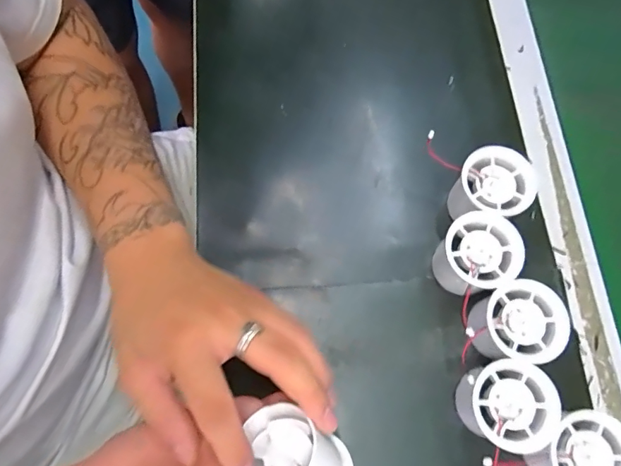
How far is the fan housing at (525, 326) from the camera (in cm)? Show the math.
Edge pixels: (467, 324), (571, 324)
Physical span ≈ 7.9 cm
Span in pixels = 571 - 467 = 104 px
Focal length ≈ 460 px
Distance = focal length · physical span / span in pixels = 460 · 7.9 / 104 = 34.9 cm
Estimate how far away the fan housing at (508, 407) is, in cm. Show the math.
Edge pixels: (456, 406), (561, 406)
Physical span ≈ 7.6 cm
Span in pixels = 561 - 456 = 105 px
Distance = focal length · physical span / span in pixels = 460 · 7.6 / 105 = 33.3 cm
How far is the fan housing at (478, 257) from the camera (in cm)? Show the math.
Edge pixels: (432, 256), (525, 256)
Physical span ≈ 7.3 cm
Span in pixels = 525 - 432 = 93 px
Distance = focal length · physical span / span in pixels = 460 · 7.3 / 93 = 36.1 cm
